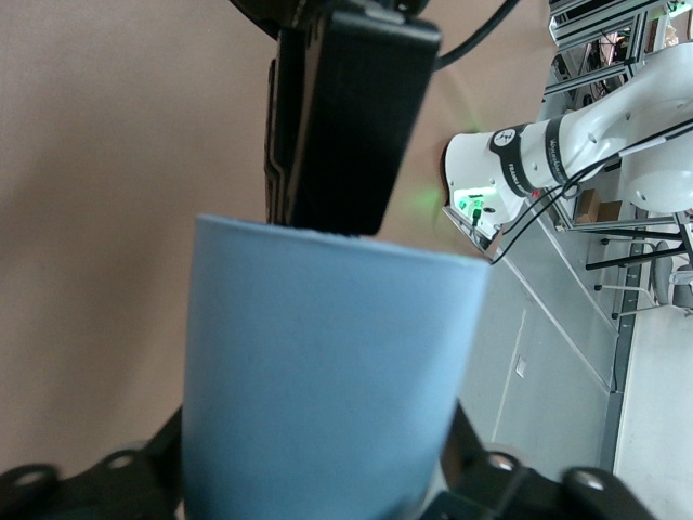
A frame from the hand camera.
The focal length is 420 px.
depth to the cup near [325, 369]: 9 cm
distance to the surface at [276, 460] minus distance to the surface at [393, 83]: -2 cm
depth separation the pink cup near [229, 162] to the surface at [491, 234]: no pink cup visible
